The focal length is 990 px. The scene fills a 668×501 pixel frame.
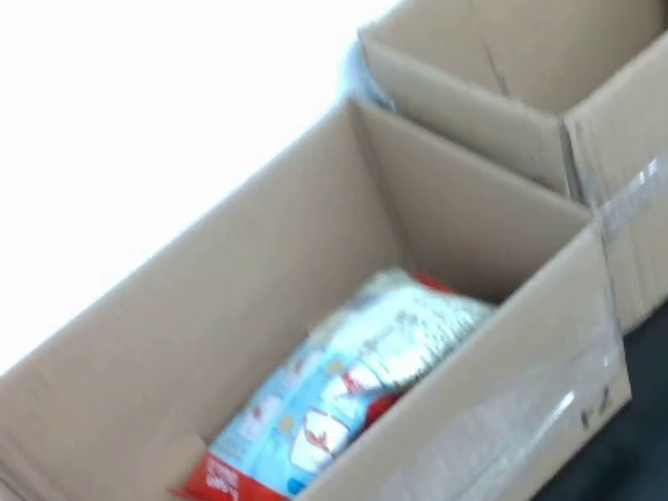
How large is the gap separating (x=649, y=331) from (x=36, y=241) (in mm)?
375

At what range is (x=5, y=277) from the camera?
555 mm

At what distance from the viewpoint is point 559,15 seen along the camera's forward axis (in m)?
0.731

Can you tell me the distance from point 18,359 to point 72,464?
2.99 inches

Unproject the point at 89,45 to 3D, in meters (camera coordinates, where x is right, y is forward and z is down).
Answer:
(-0.128, 0.536, -0.107)

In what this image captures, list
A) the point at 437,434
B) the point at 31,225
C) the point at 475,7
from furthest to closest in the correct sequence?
the point at 475,7, the point at 31,225, the point at 437,434

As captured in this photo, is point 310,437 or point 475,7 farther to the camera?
point 475,7

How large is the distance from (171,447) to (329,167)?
0.690ft

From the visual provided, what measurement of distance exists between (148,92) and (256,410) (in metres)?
0.197

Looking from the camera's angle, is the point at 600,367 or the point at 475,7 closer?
the point at 600,367

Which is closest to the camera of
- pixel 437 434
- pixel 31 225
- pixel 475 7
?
pixel 437 434

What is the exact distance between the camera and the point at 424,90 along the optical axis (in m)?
0.603

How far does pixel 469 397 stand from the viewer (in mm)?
473

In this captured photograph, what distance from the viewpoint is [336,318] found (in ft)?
2.084

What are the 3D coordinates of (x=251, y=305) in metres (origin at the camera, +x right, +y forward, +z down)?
(-0.054, 0.648, 0.036)

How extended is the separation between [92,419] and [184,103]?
197mm

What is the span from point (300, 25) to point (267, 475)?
27.1 cm

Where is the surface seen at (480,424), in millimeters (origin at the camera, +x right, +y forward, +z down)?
(73, 488, 87)

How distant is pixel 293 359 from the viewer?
621 mm

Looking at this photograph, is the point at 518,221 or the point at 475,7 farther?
the point at 475,7

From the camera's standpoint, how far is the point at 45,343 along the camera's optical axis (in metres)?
0.567

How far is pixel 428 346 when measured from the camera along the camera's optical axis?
543mm

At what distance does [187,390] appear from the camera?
0.639 m
